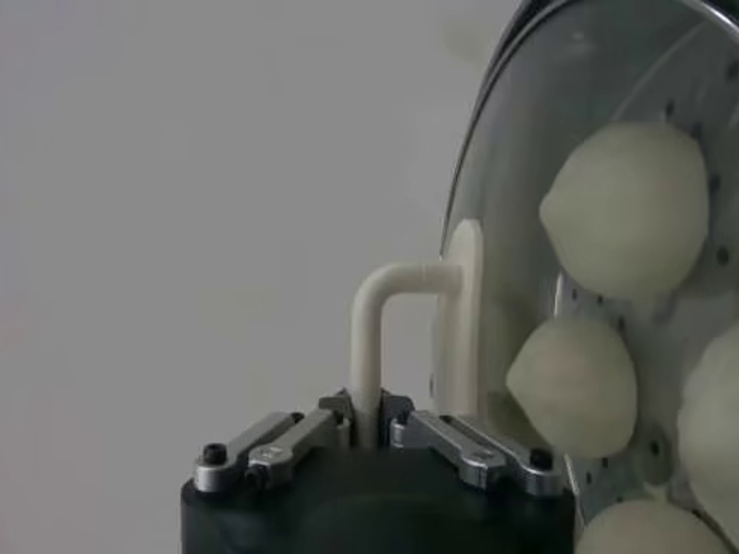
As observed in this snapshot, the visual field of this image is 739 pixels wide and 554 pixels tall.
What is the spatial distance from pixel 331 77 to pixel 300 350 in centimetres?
29.8

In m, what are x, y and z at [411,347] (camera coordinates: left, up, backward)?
(-0.045, -0.076, -0.544)

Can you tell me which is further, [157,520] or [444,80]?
[444,80]

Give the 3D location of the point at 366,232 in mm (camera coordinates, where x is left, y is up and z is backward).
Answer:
(4, 47, -533)

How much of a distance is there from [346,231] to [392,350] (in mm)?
138

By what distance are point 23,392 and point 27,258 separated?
13.7 centimetres

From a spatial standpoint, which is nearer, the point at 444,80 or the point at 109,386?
the point at 109,386

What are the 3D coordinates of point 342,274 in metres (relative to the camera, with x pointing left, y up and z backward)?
(0.029, 0.002, -0.527)

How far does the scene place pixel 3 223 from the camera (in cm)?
49.8

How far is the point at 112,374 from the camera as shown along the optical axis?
49.0 centimetres

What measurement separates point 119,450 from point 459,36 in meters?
0.569

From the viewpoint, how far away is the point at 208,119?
52.8 cm

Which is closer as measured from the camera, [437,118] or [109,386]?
[109,386]

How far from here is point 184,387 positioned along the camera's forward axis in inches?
19.59

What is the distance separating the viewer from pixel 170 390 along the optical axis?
0.496m

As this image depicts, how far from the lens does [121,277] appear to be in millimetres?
499

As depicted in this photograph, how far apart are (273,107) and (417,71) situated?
16.4cm

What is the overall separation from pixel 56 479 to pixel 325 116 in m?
0.466

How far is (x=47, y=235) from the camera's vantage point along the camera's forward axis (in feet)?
1.637

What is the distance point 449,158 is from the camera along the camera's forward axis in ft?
1.794

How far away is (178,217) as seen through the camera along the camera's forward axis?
0.512 m
